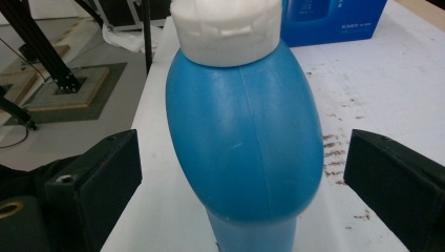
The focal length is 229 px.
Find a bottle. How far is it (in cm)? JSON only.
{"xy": [244, 142], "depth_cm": 6.1}
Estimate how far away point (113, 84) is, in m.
1.57
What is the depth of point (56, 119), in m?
1.39
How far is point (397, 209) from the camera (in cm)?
7.2
